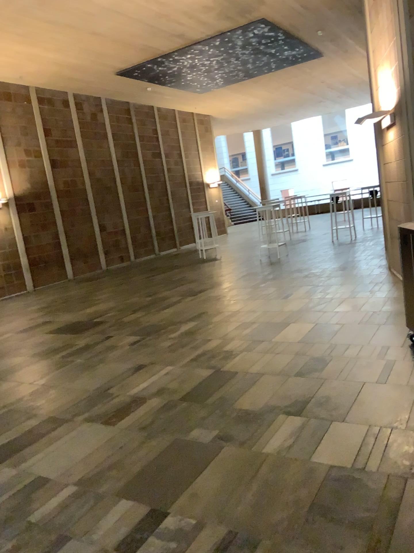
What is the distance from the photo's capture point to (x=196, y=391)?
141 inches

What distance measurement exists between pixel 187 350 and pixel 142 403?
1.20 m

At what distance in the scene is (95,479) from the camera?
2.57 meters

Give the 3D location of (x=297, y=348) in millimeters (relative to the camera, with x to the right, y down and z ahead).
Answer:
(824, 668, 4203)

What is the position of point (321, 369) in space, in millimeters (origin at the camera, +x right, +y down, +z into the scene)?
(899, 747, 3627)

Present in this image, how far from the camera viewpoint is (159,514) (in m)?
2.19

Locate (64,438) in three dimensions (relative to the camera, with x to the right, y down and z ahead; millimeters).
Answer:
(-970, 1107, 3104)

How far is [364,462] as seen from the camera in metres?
2.36

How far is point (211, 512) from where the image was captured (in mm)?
2160

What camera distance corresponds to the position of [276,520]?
6.68 feet

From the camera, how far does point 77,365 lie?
4621 millimetres

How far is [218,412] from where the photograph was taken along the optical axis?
10.4ft

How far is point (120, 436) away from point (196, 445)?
56 cm

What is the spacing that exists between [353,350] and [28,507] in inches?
108

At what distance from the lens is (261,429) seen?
9.31ft

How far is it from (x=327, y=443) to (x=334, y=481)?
0.35 meters

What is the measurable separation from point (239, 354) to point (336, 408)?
1422 mm
